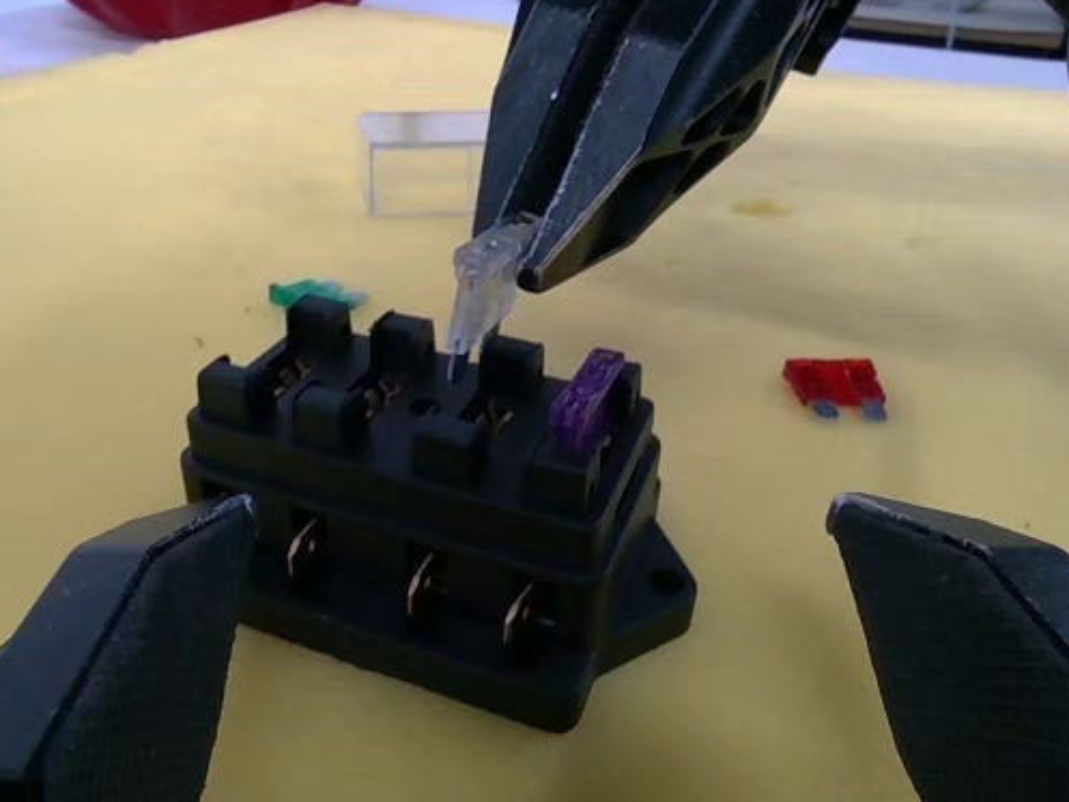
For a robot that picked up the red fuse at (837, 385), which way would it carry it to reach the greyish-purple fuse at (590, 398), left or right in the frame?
left
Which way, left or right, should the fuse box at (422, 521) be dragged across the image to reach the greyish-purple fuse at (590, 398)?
right
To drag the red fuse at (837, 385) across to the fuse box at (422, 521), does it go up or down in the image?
down
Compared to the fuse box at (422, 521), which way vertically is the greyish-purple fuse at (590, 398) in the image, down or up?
up
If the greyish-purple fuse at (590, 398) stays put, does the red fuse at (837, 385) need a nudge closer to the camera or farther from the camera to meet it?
closer
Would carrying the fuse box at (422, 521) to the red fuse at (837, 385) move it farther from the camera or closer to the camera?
farther
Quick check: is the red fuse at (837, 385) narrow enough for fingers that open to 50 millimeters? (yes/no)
yes
